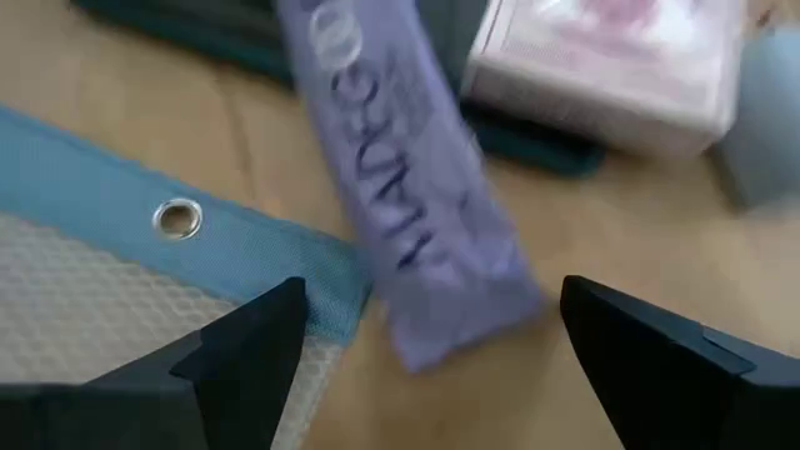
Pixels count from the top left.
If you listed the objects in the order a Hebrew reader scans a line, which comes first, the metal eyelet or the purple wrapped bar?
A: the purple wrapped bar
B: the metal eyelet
A
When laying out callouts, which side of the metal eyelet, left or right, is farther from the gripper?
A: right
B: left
B
